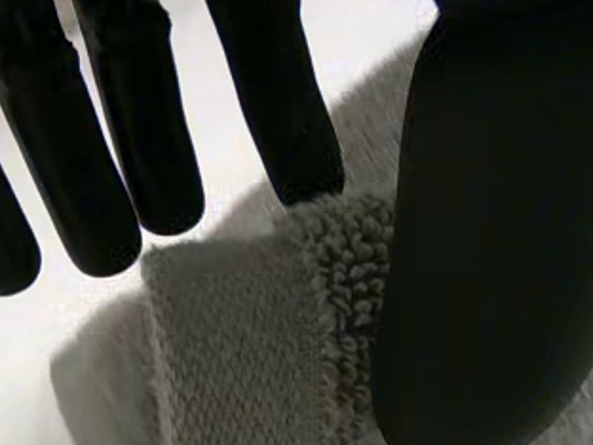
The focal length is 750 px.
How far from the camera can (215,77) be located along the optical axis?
0.479m

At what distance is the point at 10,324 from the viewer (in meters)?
0.326

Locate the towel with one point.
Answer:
(251, 419)

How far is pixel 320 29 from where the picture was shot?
1.590ft

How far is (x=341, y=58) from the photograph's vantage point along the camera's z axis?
17.51 inches

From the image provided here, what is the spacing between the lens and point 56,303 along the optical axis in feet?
1.072

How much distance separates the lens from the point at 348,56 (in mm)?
441

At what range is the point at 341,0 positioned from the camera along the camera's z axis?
50.0 centimetres
